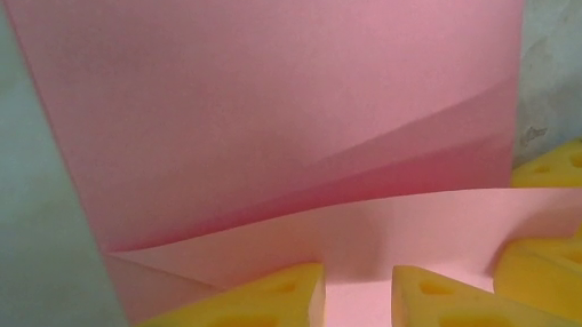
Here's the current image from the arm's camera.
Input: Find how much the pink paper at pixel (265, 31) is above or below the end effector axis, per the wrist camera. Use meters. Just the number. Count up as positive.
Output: 0.05
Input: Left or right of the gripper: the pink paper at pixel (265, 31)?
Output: left
